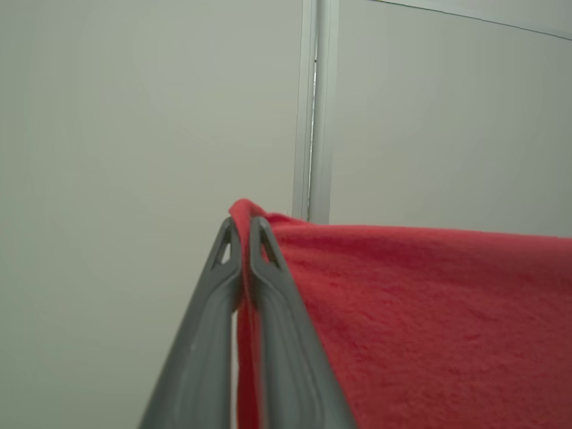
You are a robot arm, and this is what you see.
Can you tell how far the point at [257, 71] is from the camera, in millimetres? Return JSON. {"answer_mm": 529}
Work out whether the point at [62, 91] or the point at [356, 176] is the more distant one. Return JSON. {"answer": "point at [356, 176]"}
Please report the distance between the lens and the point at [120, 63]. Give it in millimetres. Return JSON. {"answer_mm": 459}
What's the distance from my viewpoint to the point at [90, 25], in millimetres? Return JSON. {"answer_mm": 444}
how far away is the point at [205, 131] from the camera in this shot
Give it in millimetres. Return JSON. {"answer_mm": 499}
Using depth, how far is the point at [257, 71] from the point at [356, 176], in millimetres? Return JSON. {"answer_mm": 276}
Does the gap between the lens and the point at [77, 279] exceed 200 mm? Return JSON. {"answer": true}
